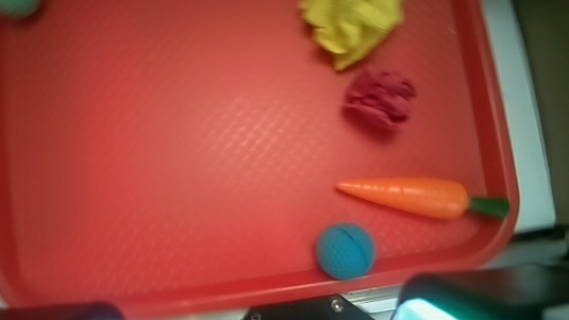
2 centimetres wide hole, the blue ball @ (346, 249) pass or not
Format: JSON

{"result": false}

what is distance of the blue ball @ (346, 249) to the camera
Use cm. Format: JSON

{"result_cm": 23.2}

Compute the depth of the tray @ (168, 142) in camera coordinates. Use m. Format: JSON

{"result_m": 0.265}

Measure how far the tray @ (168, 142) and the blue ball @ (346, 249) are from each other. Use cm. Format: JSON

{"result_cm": 15.2}

